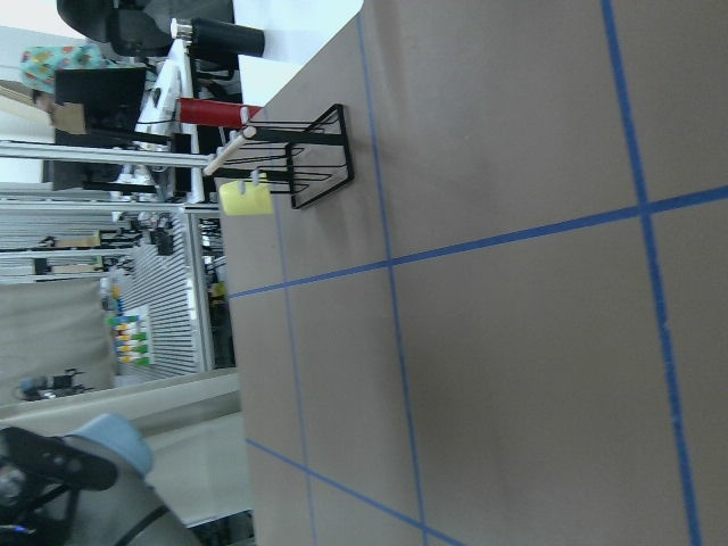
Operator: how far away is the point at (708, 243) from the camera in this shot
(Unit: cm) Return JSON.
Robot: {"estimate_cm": 42.2}
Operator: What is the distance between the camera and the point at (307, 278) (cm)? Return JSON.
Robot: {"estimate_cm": 104.8}
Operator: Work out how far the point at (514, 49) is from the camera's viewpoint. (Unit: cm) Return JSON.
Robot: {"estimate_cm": 57.3}
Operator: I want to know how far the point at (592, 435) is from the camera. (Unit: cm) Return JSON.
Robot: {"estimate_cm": 52.5}
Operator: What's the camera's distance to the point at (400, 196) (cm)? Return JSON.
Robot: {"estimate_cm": 76.5}
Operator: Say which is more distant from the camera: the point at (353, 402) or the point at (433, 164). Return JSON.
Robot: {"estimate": "point at (353, 402)"}
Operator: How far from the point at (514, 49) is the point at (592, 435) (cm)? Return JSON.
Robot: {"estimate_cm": 41.4}
